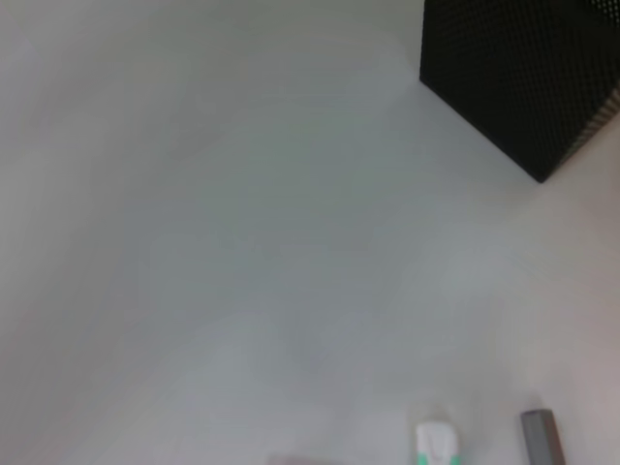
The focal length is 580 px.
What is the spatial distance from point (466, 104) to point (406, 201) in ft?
0.153

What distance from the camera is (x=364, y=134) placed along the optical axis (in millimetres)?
263

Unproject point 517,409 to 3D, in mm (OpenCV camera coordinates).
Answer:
(77, 67, 228)

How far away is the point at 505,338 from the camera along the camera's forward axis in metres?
0.234

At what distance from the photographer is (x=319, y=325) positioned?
0.246 meters

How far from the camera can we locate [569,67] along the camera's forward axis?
16.9 cm

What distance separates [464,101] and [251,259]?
4.40 inches

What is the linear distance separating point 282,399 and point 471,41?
0.155 m

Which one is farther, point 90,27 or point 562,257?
point 90,27

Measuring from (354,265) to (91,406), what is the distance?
12.7 cm

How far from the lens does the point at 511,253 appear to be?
0.241 meters

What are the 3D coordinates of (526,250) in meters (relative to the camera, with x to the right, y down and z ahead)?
(0.086, 0.007, 0.241)

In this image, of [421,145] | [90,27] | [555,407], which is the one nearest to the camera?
[555,407]

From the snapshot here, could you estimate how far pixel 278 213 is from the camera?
26.0cm

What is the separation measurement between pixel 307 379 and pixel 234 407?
32 millimetres

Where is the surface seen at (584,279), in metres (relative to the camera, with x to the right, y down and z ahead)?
(0.106, 0.018, 0.235)

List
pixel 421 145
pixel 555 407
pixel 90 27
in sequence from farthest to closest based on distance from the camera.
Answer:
pixel 90 27 → pixel 421 145 → pixel 555 407

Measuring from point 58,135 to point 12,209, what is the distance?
4.2 centimetres

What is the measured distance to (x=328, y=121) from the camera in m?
0.267

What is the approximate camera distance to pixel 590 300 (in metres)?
0.232

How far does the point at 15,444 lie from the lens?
0.254 metres

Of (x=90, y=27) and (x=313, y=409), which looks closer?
(x=313, y=409)

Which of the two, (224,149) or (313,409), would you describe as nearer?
(313,409)
